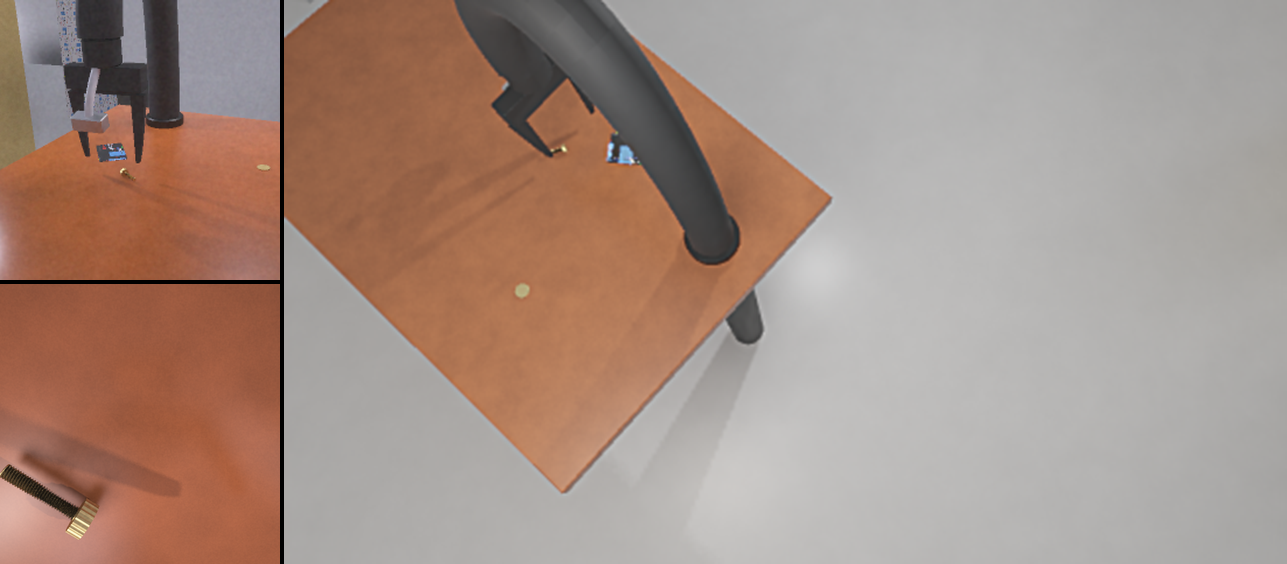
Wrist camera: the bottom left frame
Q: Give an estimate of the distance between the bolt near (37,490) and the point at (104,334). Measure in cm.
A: roughly 6.4 centimeters
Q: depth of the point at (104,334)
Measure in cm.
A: roughly 9.9 centimeters
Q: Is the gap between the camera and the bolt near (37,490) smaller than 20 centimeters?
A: yes
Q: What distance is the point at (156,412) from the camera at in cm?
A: roughly 10.4 centimeters
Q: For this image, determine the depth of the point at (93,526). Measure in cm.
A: roughly 11.4 centimeters
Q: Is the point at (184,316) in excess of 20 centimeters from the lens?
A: no
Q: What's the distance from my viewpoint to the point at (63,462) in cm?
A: roughly 10.9 centimeters
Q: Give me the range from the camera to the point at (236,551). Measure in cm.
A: roughly 11.5 centimeters
